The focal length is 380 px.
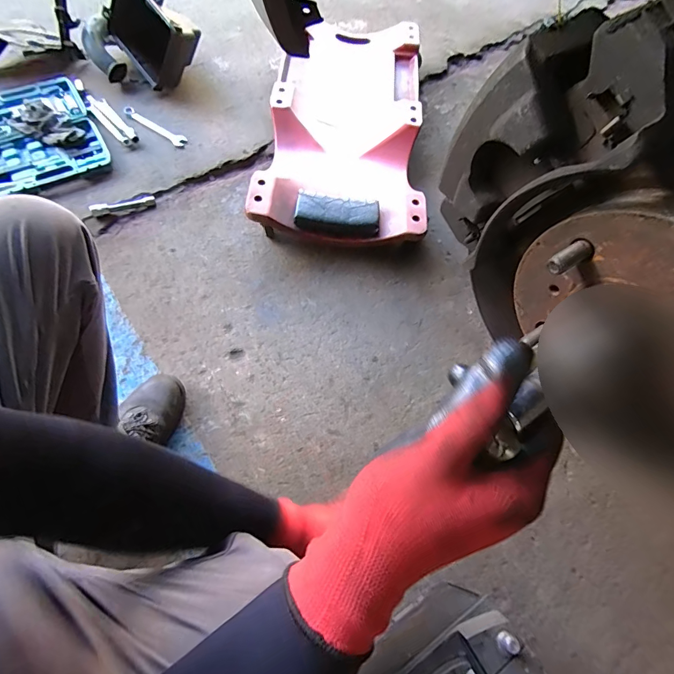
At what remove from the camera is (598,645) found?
2.134ft

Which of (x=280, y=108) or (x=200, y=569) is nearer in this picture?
(x=200, y=569)

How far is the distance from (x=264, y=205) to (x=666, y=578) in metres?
1.086

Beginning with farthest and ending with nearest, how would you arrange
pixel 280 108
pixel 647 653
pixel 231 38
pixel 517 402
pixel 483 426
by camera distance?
pixel 231 38, pixel 280 108, pixel 647 653, pixel 517 402, pixel 483 426

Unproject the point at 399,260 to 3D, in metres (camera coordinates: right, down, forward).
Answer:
(0.158, -0.193, 0.965)

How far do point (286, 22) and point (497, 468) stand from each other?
371 mm

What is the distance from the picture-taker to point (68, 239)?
0.420 m

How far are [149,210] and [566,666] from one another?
1252 millimetres

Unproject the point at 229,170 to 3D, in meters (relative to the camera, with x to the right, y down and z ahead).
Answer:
(-0.301, -0.465, 1.047)

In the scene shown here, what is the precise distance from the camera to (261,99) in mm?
1160

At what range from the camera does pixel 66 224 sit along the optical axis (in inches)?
16.43

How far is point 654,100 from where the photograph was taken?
176mm

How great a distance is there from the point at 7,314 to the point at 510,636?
26.50 inches

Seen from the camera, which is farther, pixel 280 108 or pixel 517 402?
pixel 280 108

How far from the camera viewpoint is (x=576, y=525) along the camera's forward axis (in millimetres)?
731

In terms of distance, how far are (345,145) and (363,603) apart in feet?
3.576

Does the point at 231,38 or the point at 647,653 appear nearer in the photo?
the point at 647,653

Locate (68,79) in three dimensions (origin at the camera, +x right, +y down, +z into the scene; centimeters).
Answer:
(-78.0, -74.6, 107.7)

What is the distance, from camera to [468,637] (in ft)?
1.561

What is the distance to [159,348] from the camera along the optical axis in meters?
0.798

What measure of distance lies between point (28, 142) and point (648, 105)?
1.290m

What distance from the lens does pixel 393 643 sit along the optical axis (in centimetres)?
56.1

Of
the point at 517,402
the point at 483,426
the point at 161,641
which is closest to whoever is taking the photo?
the point at 483,426
